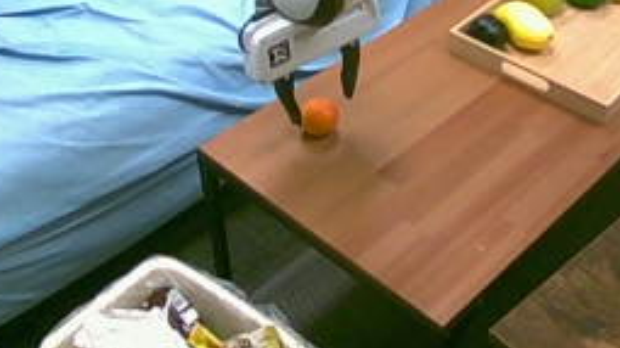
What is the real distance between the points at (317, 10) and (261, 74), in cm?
19.7
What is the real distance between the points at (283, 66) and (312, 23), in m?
0.177
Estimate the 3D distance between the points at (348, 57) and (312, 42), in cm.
7.9
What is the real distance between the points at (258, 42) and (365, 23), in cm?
16.8
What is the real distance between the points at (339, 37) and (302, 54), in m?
0.059
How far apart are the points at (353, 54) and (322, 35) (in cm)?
7.6
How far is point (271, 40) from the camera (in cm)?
121.4
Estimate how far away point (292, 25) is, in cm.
122.7
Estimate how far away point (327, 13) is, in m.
1.068
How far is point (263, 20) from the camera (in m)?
1.214
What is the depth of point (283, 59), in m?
1.239
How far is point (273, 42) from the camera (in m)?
1.221
